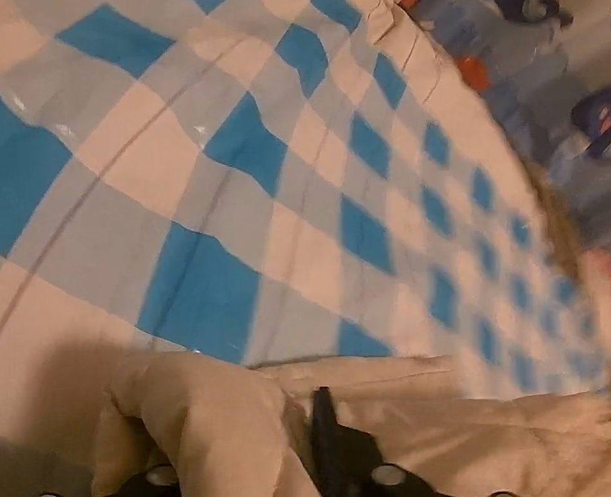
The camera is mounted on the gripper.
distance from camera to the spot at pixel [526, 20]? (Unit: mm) Its depth is about 636 millimeters.
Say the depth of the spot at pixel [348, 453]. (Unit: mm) That's 89 millimeters.
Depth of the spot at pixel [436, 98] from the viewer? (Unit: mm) That's 478 millimeters.
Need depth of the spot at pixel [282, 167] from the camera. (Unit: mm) About 245 millimeters.
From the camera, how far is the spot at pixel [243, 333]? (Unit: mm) About 172 millimeters.
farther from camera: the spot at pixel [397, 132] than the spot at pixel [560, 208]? No
